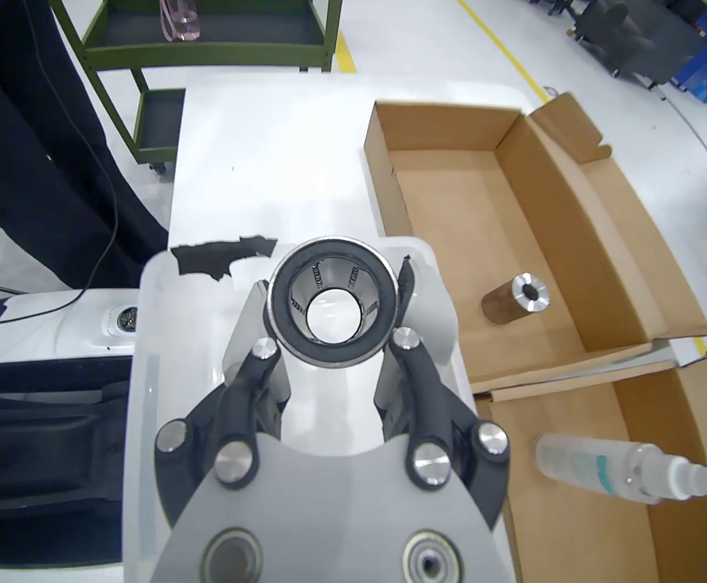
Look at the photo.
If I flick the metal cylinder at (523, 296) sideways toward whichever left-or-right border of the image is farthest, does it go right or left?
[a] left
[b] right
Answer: [a] left
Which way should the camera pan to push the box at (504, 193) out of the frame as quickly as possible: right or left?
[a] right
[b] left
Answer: [b] left
